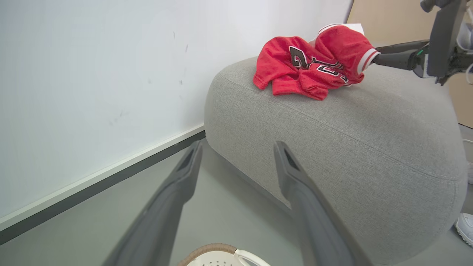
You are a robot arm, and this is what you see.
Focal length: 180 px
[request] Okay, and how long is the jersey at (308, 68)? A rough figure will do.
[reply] Approx. 8 inches
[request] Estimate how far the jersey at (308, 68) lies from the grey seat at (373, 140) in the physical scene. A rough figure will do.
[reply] Approx. 7 inches
